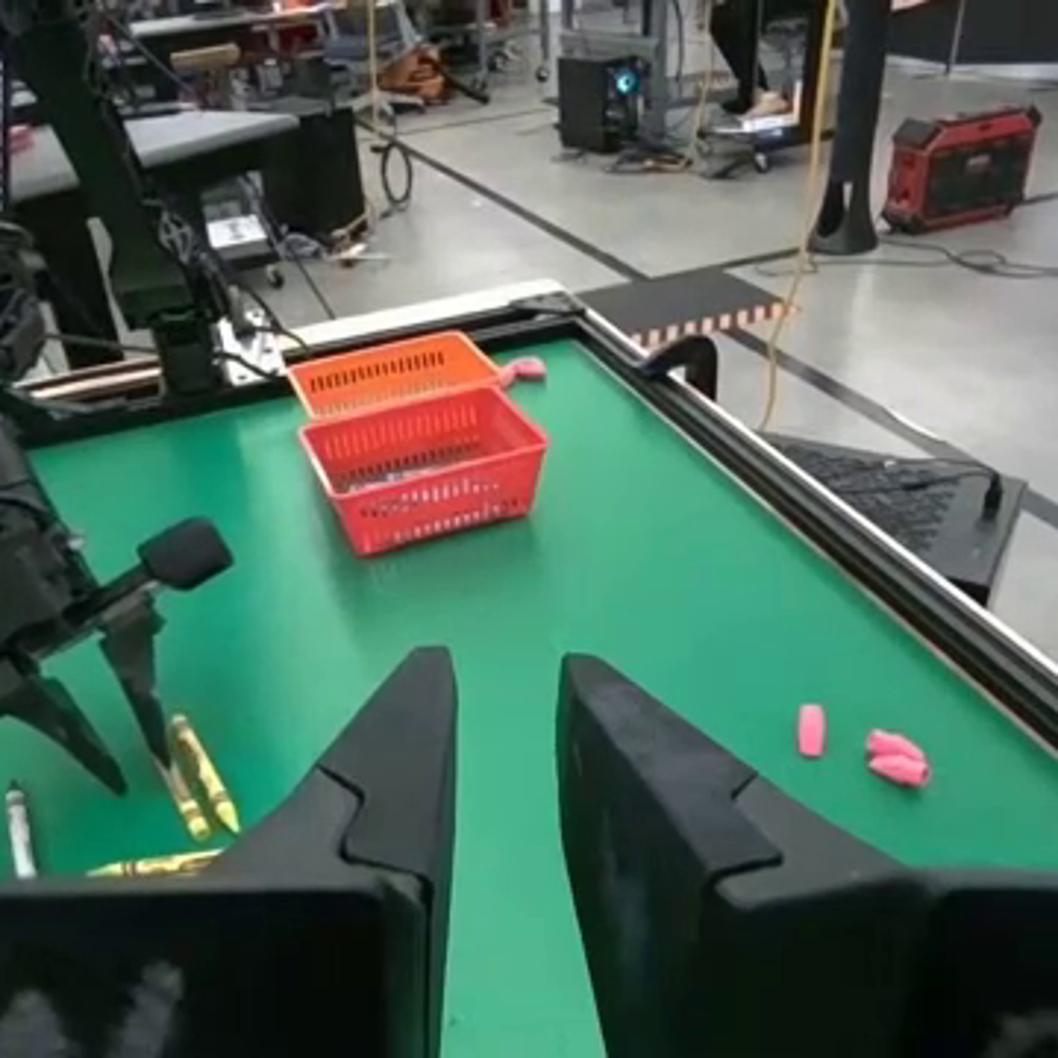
On a centred gripper, which side is a bumper pad against the yellow crayon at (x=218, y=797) least needed, right or left? -> right
Dragging the yellow crayon to the left in the image: toward the centre or away from the centre? -> away from the centre
